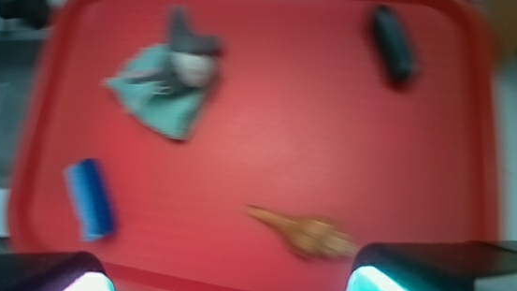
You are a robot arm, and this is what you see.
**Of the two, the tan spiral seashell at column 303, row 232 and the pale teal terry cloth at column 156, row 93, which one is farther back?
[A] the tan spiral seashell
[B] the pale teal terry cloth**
B

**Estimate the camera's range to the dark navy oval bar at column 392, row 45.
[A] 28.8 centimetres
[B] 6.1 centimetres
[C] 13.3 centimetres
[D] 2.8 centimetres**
A

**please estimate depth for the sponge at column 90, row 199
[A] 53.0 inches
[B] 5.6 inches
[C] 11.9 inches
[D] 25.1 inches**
C

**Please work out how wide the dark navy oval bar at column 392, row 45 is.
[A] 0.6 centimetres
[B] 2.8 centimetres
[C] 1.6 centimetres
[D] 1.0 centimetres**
B

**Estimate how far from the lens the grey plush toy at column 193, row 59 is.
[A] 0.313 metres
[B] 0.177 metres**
A

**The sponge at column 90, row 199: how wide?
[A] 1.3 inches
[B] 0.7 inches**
A

